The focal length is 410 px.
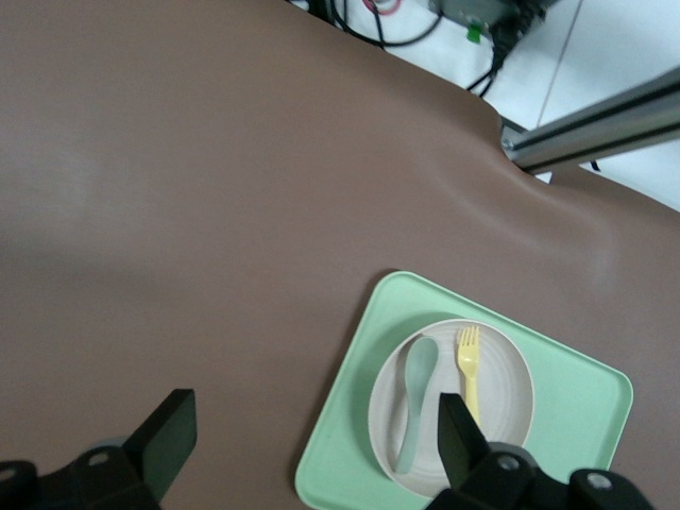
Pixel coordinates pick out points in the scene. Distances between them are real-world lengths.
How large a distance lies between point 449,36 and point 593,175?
247mm

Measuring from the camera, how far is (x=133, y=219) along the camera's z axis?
389 millimetres

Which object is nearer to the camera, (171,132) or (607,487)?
(607,487)

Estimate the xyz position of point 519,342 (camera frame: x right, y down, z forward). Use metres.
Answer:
(0.207, 0.098, 0.484)

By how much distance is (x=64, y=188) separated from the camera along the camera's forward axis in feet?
1.228

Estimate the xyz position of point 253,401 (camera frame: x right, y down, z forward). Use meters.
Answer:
(-0.092, 0.144, 0.418)

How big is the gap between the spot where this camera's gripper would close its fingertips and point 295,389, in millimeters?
277

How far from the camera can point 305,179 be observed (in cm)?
42.9

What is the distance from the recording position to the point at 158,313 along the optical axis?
395 millimetres

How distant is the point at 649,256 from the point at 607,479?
557 mm

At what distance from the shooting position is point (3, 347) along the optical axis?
36.4cm

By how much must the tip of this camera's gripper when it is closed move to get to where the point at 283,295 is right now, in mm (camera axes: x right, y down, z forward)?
(-52, -25, 260)

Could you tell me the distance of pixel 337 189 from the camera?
1.434 feet

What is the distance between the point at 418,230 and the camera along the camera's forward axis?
1.508ft

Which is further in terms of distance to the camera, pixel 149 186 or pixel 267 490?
pixel 267 490

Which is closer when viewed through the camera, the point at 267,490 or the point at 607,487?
the point at 607,487

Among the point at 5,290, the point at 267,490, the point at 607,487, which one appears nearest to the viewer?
the point at 607,487

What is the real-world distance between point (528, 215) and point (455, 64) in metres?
0.197

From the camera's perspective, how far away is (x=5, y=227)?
0.364 metres

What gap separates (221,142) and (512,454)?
15.04 inches

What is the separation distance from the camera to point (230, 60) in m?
0.408

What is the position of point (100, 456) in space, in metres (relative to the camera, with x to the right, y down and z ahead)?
(-0.062, 0.050, 0.104)

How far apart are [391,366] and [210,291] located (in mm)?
204

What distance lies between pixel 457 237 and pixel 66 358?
0.414m

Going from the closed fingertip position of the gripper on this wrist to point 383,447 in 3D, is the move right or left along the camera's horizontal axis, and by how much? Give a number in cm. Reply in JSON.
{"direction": "right", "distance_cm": 5.3}

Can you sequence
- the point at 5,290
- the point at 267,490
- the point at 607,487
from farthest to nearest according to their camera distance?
the point at 267,490
the point at 5,290
the point at 607,487

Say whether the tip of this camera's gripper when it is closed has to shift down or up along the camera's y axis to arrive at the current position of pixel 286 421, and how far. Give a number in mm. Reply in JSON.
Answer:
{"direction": "down", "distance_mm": 106}
